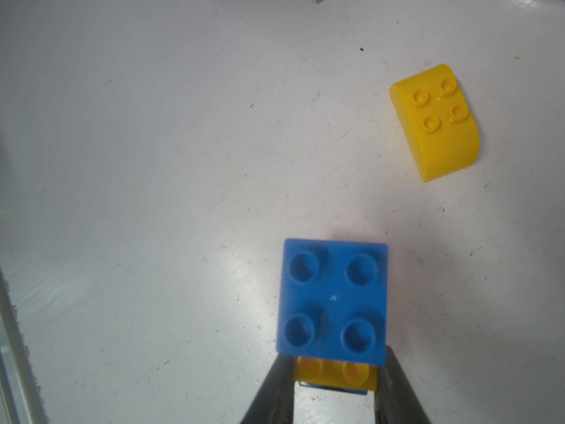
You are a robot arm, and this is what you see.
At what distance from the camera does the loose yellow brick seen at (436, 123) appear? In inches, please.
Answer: Roughly 5 in.
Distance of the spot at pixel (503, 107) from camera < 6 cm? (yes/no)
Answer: no
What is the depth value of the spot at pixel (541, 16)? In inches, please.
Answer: 5 in.
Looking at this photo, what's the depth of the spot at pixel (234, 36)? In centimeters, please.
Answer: Looks like 19 cm.
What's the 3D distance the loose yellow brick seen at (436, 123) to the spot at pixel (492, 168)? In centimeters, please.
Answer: About 5 cm, straight-line.
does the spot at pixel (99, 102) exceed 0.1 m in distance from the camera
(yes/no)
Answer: yes
